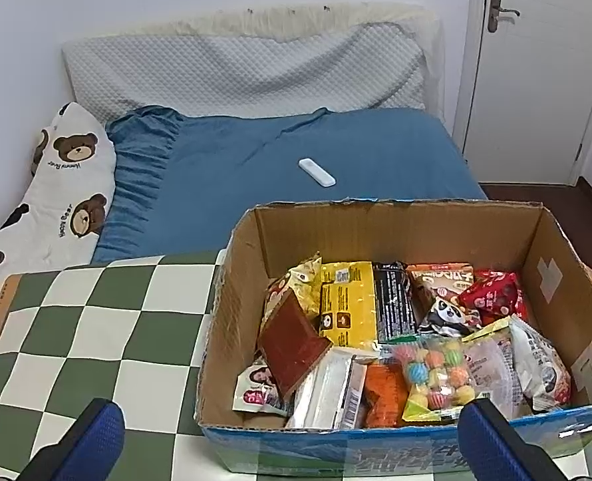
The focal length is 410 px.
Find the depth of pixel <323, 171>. Approximately 1.292 m.
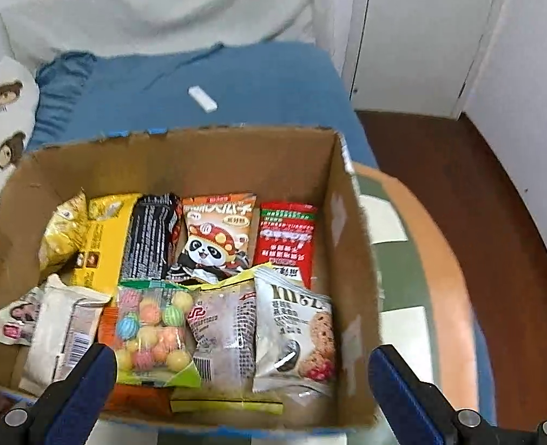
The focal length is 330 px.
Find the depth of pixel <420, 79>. Approximately 1.741 m.
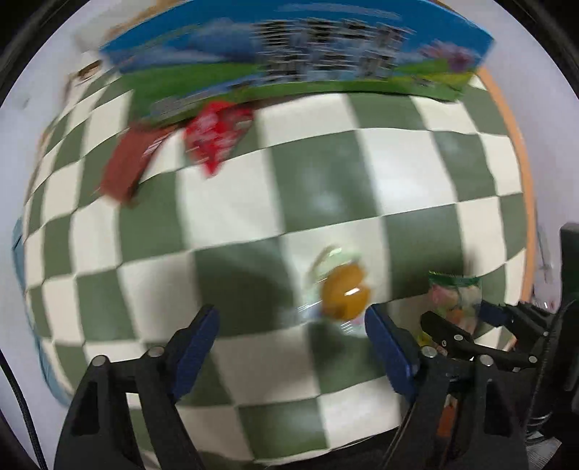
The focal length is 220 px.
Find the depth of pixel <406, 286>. Approximately 0.156 m.
